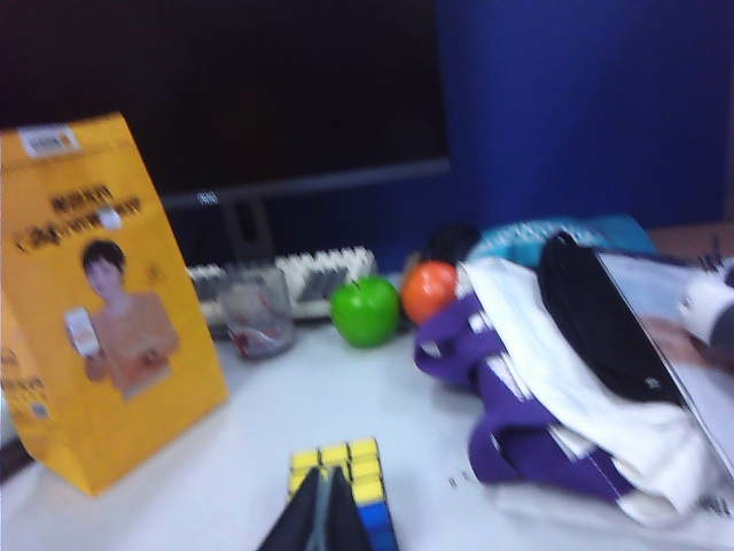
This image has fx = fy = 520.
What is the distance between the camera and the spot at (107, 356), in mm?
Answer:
approximately 429 millimetres
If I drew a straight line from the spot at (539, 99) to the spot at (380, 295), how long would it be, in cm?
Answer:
approximately 35.0 centimetres
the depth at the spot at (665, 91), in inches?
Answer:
approximately 26.0 inches
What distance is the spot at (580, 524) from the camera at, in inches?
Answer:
approximately 12.8 inches
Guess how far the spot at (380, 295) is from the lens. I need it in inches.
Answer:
approximately 22.5 inches
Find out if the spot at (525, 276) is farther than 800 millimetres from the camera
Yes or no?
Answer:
no
